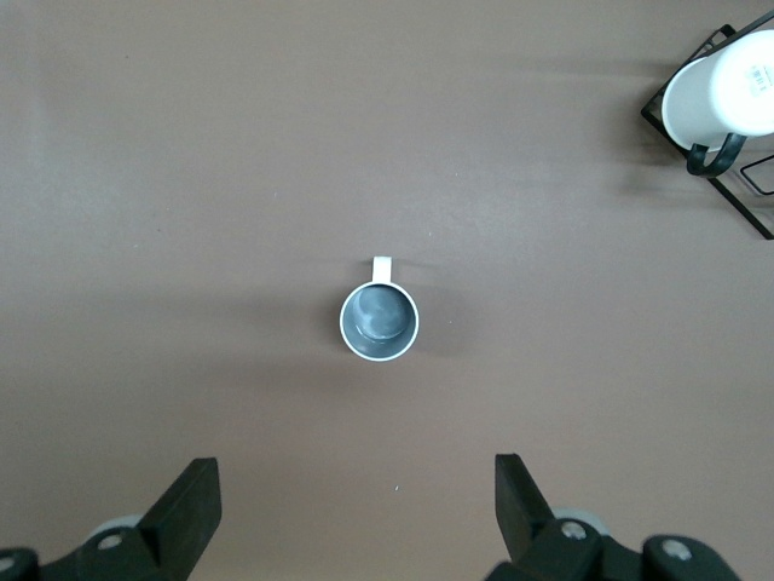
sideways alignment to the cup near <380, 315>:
0.003 m right
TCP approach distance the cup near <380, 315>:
0.404 m
